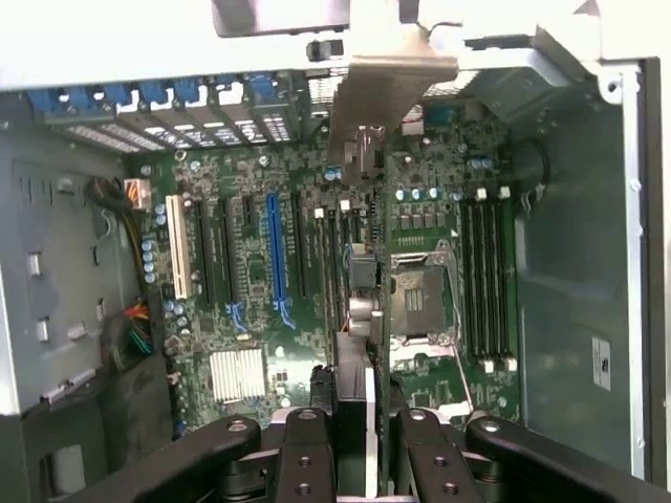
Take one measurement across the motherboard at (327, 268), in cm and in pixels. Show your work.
True span ≈ 31.9 cm
Opposite edges: (145, 278), (514, 259)
Span in the image = √((514 − 145)² + (278 − 259)²) = 369 px
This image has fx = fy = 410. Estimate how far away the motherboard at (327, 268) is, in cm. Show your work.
Depth = focal length × true span / span in the image = 410 × 31.9 / 369 = 35.4 cm
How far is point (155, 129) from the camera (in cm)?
27.8
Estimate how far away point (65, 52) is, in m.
0.20
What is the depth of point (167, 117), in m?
0.26
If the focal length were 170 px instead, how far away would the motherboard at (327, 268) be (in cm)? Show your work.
Depth = focal length × true span / span in the image = 170 × 31.9 / 369 = 14.7 cm
